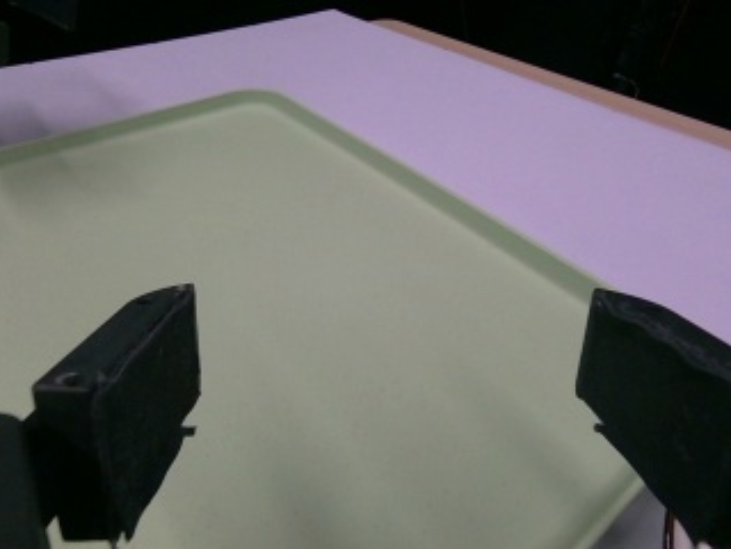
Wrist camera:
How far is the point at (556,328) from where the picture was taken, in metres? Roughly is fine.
0.23 metres.
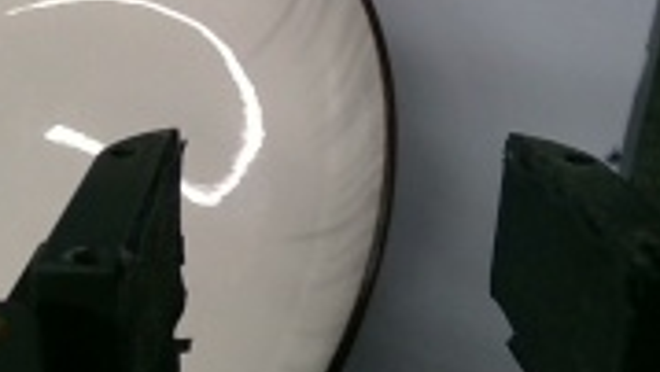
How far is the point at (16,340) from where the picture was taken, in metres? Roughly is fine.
0.07 metres.
